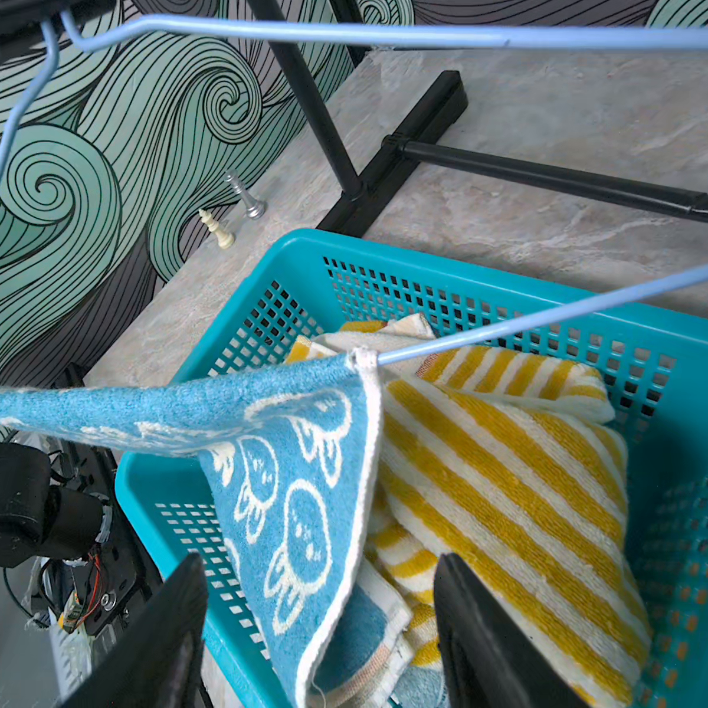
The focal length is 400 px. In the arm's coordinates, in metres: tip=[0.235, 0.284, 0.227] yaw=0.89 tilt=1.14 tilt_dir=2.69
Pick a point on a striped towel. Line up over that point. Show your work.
Striped towel: pixel (502, 458)
Going straight down, the gripper lands at: (426, 614)
Error right in the image: about 0.045 m
Error up in the image: about 0.054 m
Image right, in the arm's axes = (cos(yaw), sin(yaw)) = (cos(0.89), sin(0.89)) = (0.629, 0.777)
Image up, in the arm's axes = (-sin(yaw), cos(yaw)) = (-0.777, 0.629)
Move = error right * image right + error up * image up = 0.045 * (0.629, 0.777) + 0.054 * (-0.777, 0.629) = (-0.014, 0.069) m
Target = tip + move = (0.235, 0.284) + (-0.014, 0.069) = (0.221, 0.353) m
Distance to move = sqrt((-0.014)^2 + 0.069^2) = 0.070 m
Lined up before moving (within 0.02 m)? 0.070 >= 0.02, so no
